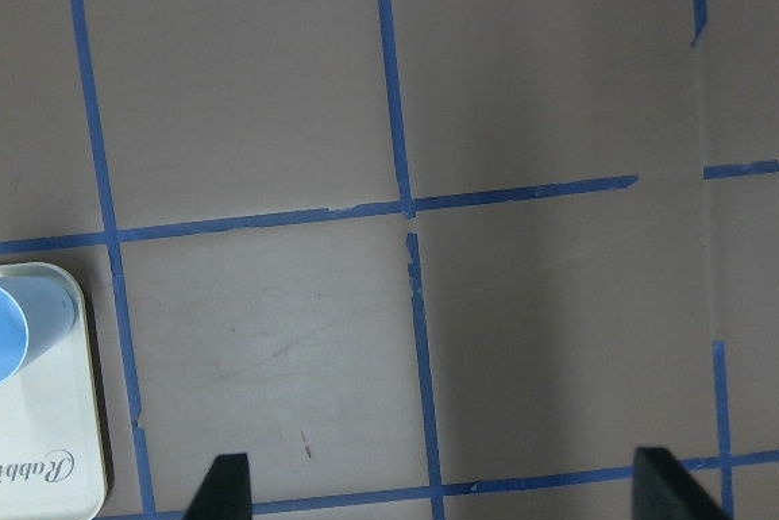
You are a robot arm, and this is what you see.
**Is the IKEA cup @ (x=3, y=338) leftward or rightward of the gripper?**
Left.

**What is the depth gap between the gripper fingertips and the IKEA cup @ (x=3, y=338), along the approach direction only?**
31.3 centimetres.

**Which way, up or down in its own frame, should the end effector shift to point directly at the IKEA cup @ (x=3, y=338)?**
Down.

